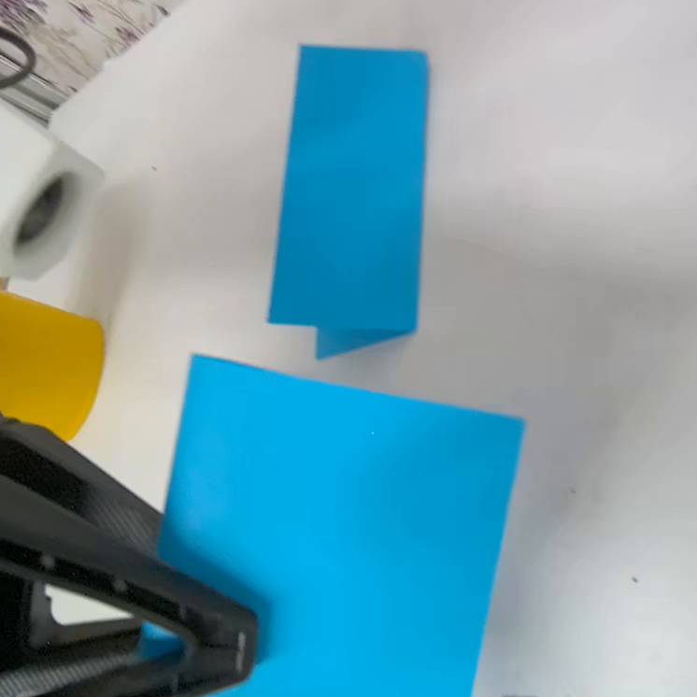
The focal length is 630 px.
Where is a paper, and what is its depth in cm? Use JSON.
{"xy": [351, 202], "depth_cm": 26.3}
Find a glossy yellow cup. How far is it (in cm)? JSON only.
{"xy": [21, 365], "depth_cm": 41.6}
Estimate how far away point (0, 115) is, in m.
0.137
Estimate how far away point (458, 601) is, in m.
0.146
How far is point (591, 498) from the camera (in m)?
0.183
